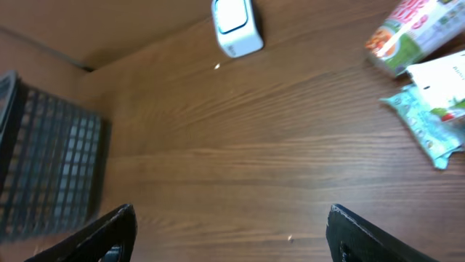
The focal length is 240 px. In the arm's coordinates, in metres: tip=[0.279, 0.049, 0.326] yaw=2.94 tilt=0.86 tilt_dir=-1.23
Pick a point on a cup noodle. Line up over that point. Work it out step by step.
Cup noodle: at (408, 33)
Going straight down, the gripper lands at: (340, 203)
Error right in the image ≈ 0.118 m
Error up in the image ≈ 0.221 m
Image right, in the arm's axes = (cos(yaw), sin(yaw)) = (cos(2.94), sin(2.94)) = (-0.980, 0.200)
Image up, in the arm's axes = (-sin(yaw), cos(yaw)) = (-0.200, -0.980)
Move = error right · image right + error up · image up = 0.118 · (-0.980, 0.200) + 0.221 · (-0.200, -0.980) = (-0.160, -0.193) m
Target = tip + move = (0.279, 0.049) + (-0.160, -0.193) = (0.119, -0.144) m
Length of the move = √((-0.160)² + (-0.193)²) = 0.251 m
Lined up before moving (within 0.02 m)? 0.251 ≥ 0.02, so no
